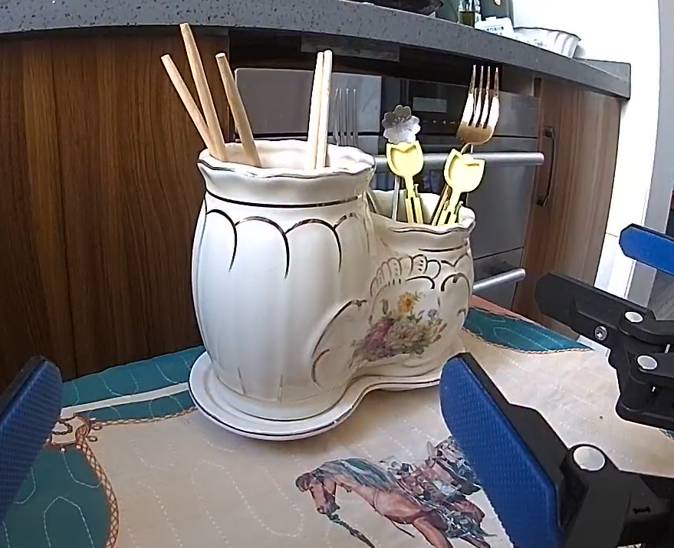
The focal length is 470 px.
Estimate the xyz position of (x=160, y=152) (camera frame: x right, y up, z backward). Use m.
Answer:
(-0.177, 0.123, -0.445)

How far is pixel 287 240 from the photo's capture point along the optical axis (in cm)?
19.7

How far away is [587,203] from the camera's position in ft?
3.37

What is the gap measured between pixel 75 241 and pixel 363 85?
1.268 feet

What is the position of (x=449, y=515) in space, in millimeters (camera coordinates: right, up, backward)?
(61, -120, -210)

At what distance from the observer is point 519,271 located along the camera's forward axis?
82.7cm

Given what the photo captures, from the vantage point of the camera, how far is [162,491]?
0.665 ft

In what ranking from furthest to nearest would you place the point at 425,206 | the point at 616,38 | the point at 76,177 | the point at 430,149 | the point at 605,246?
the point at 605,246
the point at 616,38
the point at 430,149
the point at 76,177
the point at 425,206

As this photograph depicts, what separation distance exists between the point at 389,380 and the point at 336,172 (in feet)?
0.46

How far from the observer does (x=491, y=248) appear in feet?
2.68

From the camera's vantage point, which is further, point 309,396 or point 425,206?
point 425,206

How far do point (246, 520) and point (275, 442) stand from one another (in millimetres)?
56

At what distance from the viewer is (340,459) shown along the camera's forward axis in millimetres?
244

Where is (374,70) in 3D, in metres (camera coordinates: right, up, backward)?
(0.069, 0.320, -0.704)

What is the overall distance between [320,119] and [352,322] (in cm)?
11.1

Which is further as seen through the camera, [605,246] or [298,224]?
[605,246]

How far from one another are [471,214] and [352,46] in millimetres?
481

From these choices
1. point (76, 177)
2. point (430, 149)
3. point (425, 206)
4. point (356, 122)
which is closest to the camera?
point (425, 206)

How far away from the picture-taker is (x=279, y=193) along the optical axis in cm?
19.3

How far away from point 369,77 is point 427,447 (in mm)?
456

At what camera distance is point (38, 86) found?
35.0cm

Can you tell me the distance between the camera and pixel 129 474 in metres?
0.21

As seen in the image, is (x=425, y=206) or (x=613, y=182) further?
(x=613, y=182)
